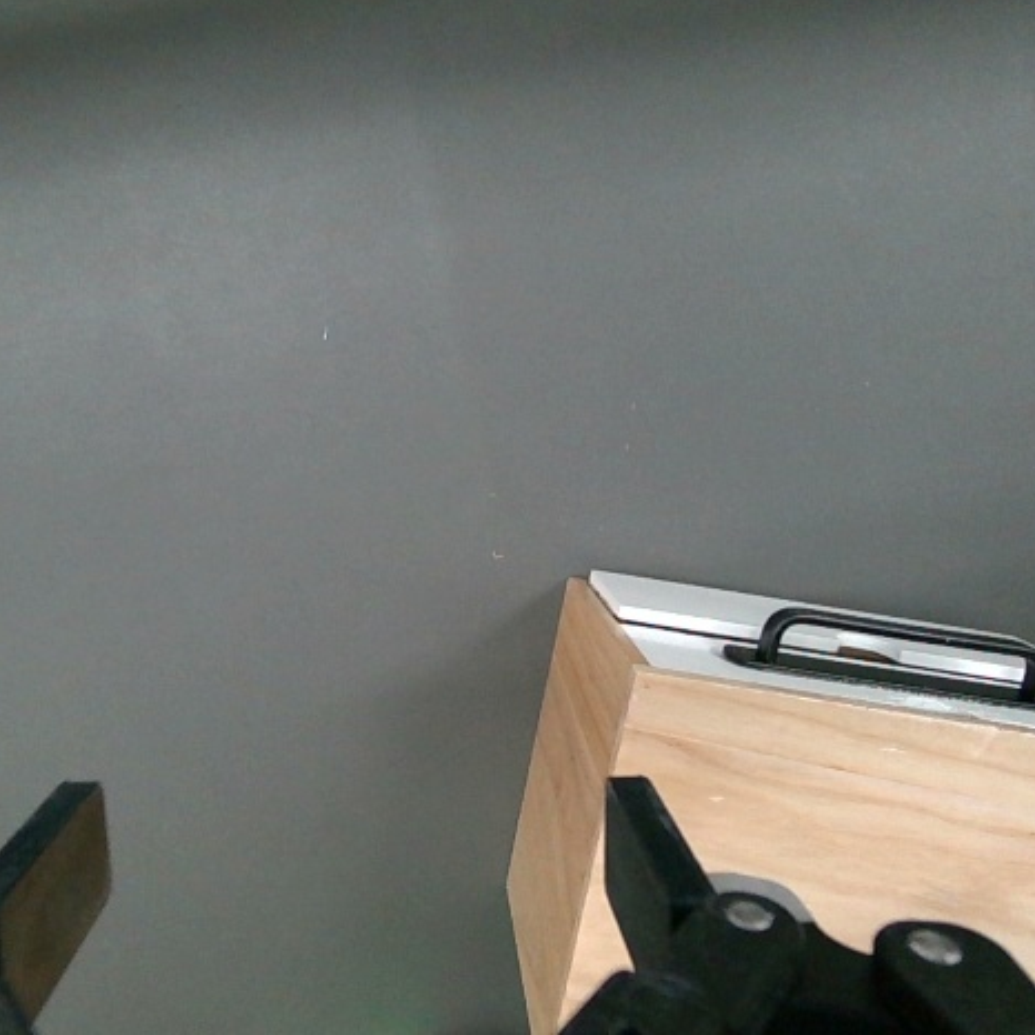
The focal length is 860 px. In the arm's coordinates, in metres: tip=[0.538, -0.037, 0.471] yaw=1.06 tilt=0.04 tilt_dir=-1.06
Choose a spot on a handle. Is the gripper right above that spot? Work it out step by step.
Handle: pixel (842, 622)
Going straight down, the gripper lands at: (414, 515)
Offset right in the image ≈ 0.263 m
Offset up in the image ≈ -0.056 m
Image right, in the arm's axes = (cos(yaw), sin(yaw)) = (cos(1.06), sin(1.06)) = (0.489, 0.872)
Image up, in the arm's axes = (-sin(yaw), cos(yaw)) = (-0.872, 0.489)
Move = offset right × image right + offset up × image up = 0.263 × (0.489, 0.872) + (-0.056) × (-0.872, 0.489) = (0.177, 0.202) m
New position = tip + move = (0.538, -0.037) + (0.177, 0.202) = (0.715, 0.165) m
Length of the move = √(0.177² + 0.202²) = 0.269 m
Lined up (within 0.02 m)? 0.269 ≥ 0.02, so no
